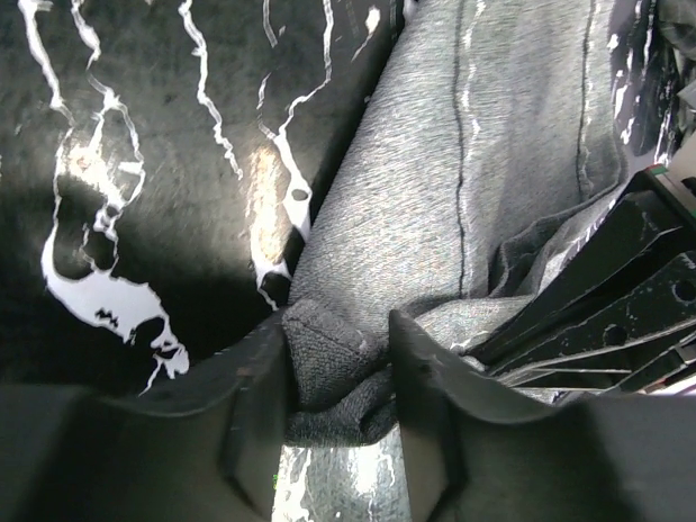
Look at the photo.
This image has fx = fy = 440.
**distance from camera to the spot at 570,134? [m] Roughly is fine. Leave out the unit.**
0.26

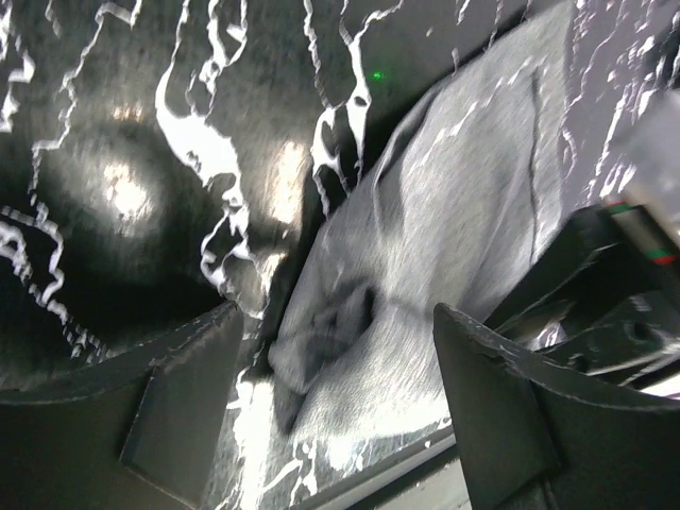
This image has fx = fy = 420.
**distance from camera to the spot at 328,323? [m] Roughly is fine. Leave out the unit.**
0.18

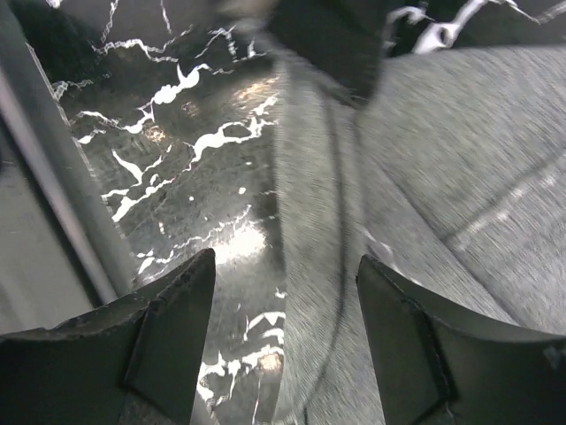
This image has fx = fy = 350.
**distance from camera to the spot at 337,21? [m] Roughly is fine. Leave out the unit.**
0.11

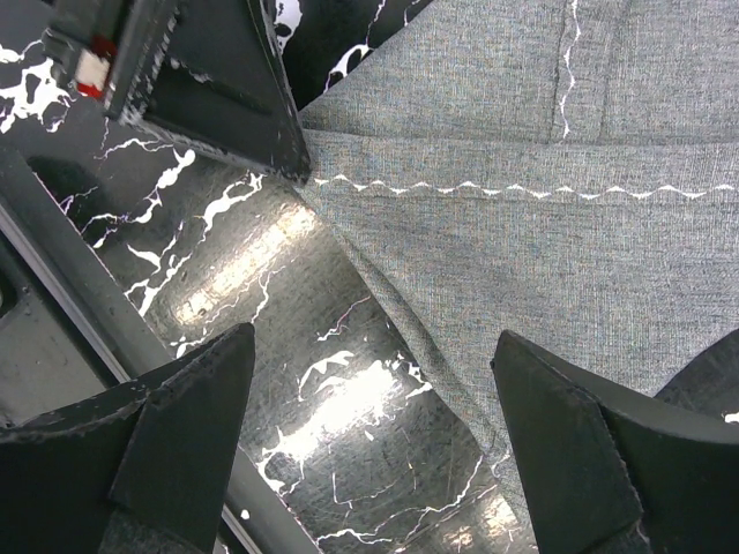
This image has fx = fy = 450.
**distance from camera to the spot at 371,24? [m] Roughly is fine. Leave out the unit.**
0.24

